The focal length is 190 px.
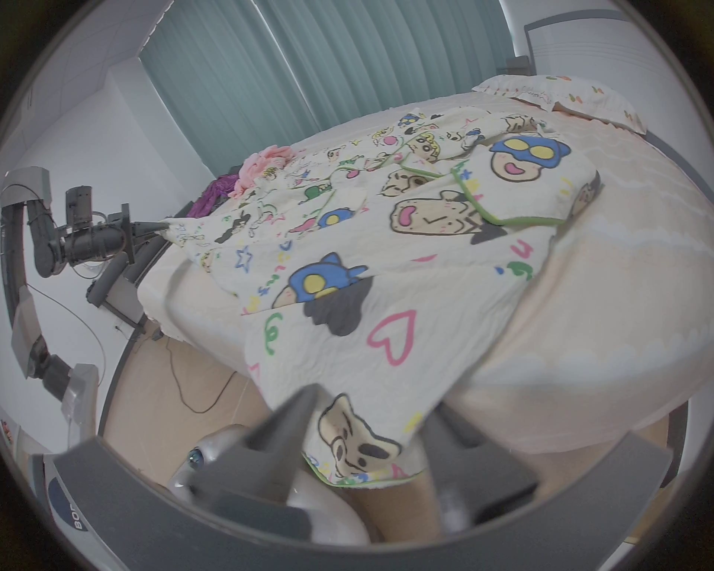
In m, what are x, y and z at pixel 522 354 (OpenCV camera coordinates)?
(0.067, 0.027, 0.060)

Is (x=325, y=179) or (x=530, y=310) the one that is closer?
(x=530, y=310)

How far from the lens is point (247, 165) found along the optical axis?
52.2 centimetres

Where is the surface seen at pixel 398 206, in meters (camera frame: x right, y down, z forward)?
(0.028, -0.054, 0.124)

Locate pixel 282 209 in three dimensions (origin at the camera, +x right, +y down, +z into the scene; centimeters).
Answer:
(-9.8, -10.1, 23.4)

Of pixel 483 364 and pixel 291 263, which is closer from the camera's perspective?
pixel 483 364

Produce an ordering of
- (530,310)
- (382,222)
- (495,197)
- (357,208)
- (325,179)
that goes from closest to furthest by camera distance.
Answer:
(530,310) < (495,197) < (382,222) < (357,208) < (325,179)

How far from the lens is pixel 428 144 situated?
7.40 inches

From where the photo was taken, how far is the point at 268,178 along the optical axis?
44.7cm

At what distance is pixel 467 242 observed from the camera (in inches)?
3.57

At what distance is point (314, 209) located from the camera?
0.196 metres

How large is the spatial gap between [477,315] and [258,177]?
0.668 meters

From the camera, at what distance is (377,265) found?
0.104 meters

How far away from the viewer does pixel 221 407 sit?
23.70 inches

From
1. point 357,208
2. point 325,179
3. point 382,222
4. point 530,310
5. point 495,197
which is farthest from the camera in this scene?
point 325,179

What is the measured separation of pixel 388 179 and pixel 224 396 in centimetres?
92.9

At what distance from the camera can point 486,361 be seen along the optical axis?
0.068 meters

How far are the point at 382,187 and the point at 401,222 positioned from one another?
0.242 ft

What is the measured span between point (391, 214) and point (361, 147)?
11.02 inches

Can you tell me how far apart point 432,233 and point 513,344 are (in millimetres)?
70

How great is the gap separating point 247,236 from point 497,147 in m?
0.280

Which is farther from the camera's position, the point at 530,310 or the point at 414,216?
the point at 414,216

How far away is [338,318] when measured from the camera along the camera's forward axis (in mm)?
99
